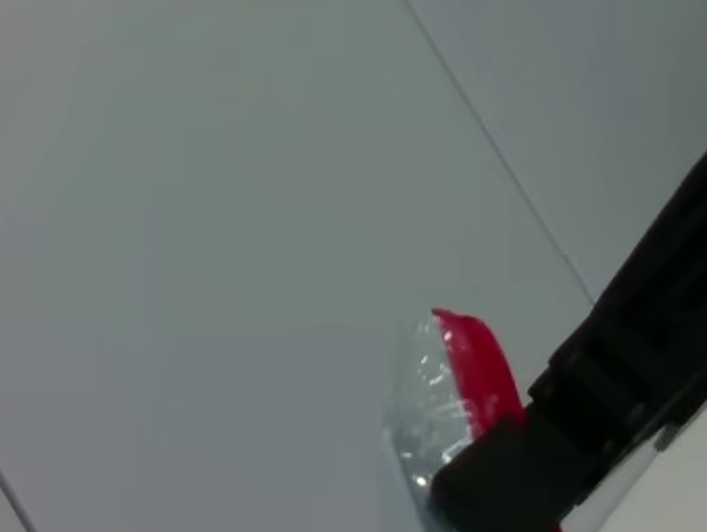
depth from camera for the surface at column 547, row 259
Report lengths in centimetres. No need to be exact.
Along the camera's viewing axis, the surface at column 547, row 259 is 70cm out.
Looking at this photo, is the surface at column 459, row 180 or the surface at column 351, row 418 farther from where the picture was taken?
Of the pair the surface at column 459, row 180 and the surface at column 351, row 418, the one farther out is the surface at column 459, row 180.
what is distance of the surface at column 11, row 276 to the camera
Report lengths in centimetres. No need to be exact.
The depth of the surface at column 11, row 276 is 46cm.
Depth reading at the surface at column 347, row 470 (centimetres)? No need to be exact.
The surface at column 347, row 470 sits 55cm from the camera.
